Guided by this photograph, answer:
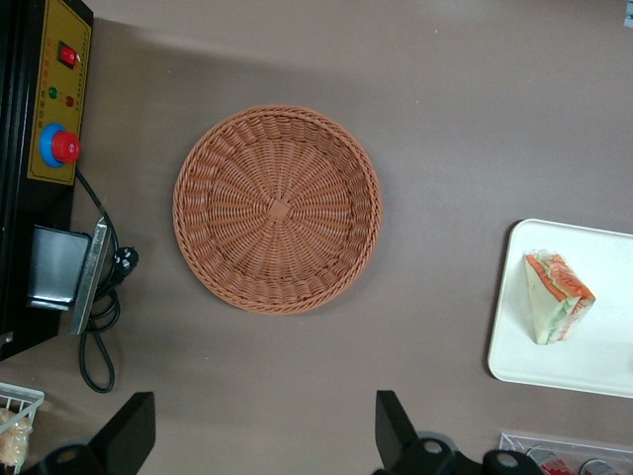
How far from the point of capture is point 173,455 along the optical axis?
598 millimetres

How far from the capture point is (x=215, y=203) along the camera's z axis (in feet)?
1.853

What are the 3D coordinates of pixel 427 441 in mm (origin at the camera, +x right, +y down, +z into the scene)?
(30, 56, 107)

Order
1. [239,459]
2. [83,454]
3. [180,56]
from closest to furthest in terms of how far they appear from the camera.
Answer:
[83,454]
[180,56]
[239,459]

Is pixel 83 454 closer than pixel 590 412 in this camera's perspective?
Yes

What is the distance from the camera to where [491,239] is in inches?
23.84

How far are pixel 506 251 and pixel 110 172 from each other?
2.040 ft

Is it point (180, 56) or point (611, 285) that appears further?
point (611, 285)

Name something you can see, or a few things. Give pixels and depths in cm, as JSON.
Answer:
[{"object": "tray", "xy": [593, 371], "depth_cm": 62.4}, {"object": "sandwich", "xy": [559, 297], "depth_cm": 52.3}, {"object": "basket", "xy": [278, 207], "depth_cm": 56.6}]

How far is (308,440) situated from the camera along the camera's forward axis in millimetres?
608

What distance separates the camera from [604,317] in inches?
24.41

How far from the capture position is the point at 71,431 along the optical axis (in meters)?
0.588

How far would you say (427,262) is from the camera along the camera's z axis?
0.602 metres

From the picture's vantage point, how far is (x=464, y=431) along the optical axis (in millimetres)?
620

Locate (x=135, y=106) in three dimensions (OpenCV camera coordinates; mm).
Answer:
(-273, -202, 566)

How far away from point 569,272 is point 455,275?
15.6 cm

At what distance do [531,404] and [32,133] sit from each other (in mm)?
812

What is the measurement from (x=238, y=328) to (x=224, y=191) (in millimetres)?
209
